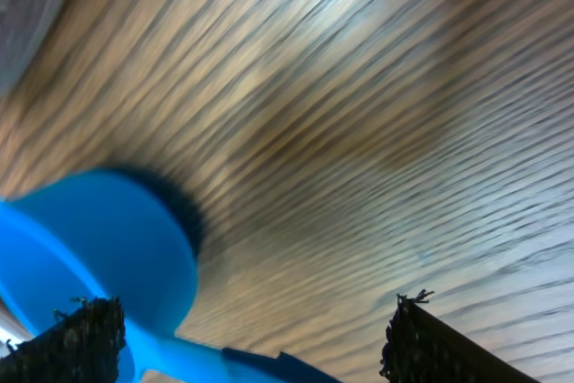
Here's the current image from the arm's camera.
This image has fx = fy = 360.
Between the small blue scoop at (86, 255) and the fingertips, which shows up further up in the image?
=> the small blue scoop at (86, 255)
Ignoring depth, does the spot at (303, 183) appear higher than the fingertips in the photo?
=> yes
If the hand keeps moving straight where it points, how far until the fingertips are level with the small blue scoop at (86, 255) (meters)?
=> 0.028 meters
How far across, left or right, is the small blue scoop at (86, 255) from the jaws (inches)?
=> 2.3 inches to the left
